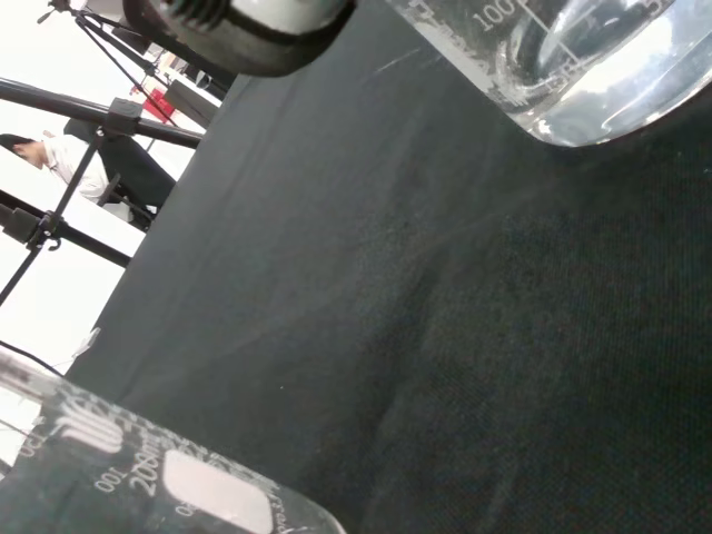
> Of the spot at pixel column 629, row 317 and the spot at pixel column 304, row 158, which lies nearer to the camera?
the spot at pixel column 629, row 317
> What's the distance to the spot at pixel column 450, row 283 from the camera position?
approximately 0.159 m
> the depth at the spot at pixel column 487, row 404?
approximately 0.125 m
